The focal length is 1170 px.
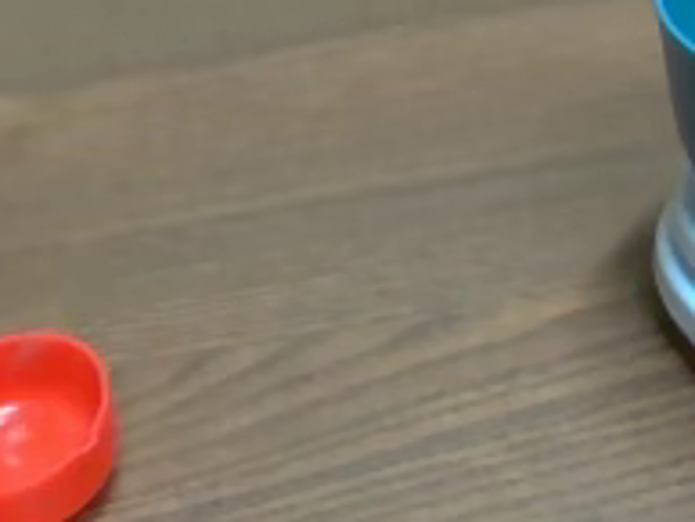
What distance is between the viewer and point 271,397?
37.6 cm

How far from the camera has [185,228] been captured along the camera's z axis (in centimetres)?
46.4

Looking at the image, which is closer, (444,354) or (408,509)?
(408,509)

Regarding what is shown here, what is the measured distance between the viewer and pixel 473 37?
59.8 cm

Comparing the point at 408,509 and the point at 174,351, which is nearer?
the point at 408,509

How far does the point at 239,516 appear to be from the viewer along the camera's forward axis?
0.333 metres

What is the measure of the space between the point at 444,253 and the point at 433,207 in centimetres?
3.5

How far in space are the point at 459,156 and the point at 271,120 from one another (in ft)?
0.298

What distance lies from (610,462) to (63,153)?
28.9 centimetres

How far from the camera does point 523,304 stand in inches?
16.15

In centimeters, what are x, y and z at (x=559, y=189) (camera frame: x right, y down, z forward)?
(7.8, -2.8, 47.2)

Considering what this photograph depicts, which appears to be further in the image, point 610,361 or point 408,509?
point 610,361

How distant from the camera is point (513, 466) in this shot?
1.135ft

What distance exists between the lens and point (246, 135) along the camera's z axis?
529mm

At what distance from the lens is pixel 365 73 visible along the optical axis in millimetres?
572

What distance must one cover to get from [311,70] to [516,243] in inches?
7.13

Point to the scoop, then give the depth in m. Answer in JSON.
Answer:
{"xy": [9, 444], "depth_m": 0.339}

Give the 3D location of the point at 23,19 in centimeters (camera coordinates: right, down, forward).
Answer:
(-16.5, -12.4, 57.6)
